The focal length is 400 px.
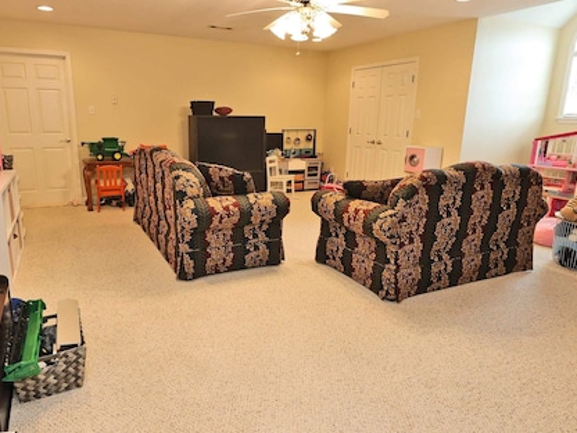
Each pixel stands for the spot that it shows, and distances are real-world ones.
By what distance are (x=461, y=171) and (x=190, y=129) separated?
13.6 feet

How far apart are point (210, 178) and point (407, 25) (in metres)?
3.58

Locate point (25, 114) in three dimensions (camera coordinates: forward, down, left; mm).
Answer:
(4866, -1332, 3440)

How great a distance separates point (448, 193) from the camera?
9.51ft

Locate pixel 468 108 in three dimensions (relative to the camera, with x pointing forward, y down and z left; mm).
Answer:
(5102, -1301, -2128)

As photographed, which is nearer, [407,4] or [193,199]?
[193,199]

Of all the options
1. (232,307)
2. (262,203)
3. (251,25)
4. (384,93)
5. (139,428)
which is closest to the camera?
(139,428)

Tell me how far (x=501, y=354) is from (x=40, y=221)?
4.73 m

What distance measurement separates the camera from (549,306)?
3.04 m

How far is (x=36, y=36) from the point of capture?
15.5 ft

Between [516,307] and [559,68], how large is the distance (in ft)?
14.3

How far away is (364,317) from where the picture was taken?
2.70m

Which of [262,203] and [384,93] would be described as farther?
[384,93]

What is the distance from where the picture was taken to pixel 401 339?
97.2 inches

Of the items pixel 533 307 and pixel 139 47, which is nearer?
pixel 533 307

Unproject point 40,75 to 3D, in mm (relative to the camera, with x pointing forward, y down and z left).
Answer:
(4870, -1836, 3234)

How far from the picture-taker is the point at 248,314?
8.69ft

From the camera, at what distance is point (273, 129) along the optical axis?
701 centimetres

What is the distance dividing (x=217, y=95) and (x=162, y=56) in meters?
1.02

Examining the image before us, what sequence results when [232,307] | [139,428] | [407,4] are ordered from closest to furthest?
[139,428], [232,307], [407,4]

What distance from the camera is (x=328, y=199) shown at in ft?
11.0

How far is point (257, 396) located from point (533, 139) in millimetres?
5607

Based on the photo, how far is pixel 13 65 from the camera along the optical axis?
469 cm
